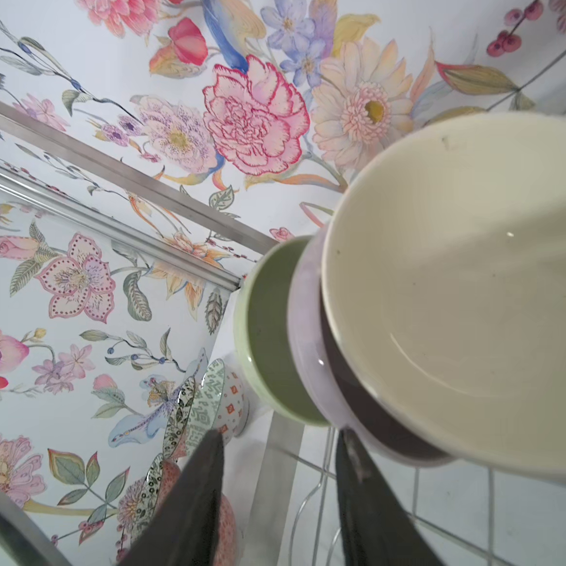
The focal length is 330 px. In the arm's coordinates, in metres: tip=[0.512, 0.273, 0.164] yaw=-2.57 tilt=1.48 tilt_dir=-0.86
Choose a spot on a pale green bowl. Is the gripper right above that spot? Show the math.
Pale green bowl: pixel (260, 324)
Where the gripper would land: (558, 538)
Gap right in the image ≈ -0.041 m
Gap up in the image ≈ 0.086 m
Image right, in the arm's axes = (cos(yaw), sin(yaw)) = (cos(-2.57), sin(-2.57)) = (-0.841, -0.541)
Image up, in the arm's axes = (-sin(yaw), cos(yaw)) = (0.541, -0.841)
Move = gap right × image right + gap up × image up = -0.041 × (-0.841, -0.541) + 0.086 × (0.541, -0.841) = (0.081, -0.050) m
Target = tip + move = (0.512, 0.273) + (0.081, -0.050) = (0.593, 0.223) m
Distance to move = √(0.081² + (-0.050)²) = 0.095 m
Lined up (within 0.02 m)? 0.095 ≥ 0.02, so no
